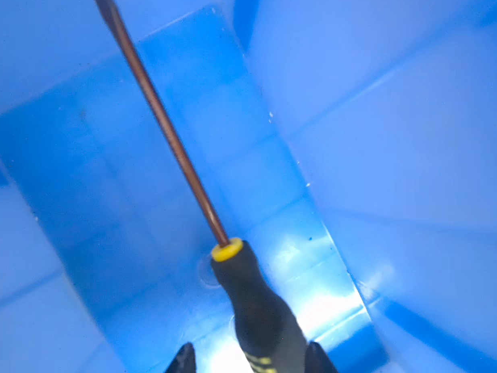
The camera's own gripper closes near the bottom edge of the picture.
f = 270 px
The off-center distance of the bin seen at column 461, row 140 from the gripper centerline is 47 mm to the right.
